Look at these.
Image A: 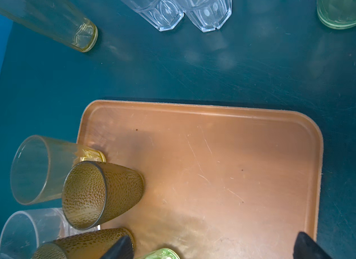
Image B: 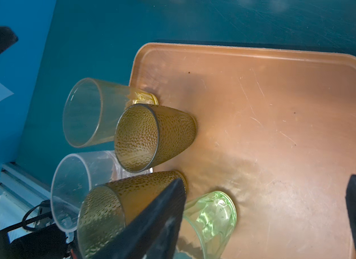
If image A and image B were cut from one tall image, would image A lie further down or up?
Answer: Up.
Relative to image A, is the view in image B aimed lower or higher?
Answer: Lower.
